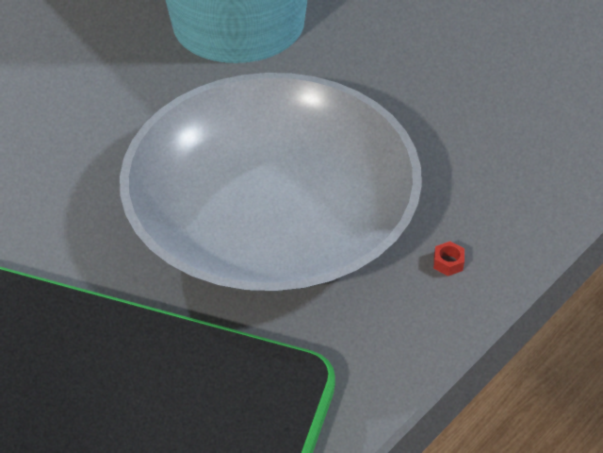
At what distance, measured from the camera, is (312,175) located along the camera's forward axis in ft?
1.17

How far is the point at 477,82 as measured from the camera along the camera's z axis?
395mm

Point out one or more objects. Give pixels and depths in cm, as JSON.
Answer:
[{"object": "nut", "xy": [451, 252], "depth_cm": 33.6}]

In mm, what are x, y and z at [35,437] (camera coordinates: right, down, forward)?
(-75, 59, 284)

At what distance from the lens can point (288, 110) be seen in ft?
1.21

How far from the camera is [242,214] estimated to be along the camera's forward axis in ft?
1.13

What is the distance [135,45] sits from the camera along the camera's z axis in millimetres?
411

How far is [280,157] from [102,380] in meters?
0.11

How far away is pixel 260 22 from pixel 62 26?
89mm

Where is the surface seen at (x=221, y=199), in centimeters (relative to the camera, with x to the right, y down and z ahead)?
(-2.7, -0.9, 34.9)

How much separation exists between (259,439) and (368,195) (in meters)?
0.10

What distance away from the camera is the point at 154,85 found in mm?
395

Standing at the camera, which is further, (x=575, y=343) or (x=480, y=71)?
(x=575, y=343)

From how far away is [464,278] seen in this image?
33.1cm

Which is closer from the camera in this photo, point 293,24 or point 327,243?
point 327,243

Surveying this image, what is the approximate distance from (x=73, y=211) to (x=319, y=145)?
9.0cm

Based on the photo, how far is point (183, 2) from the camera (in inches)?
15.18

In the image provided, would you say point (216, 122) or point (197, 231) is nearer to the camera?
point (197, 231)
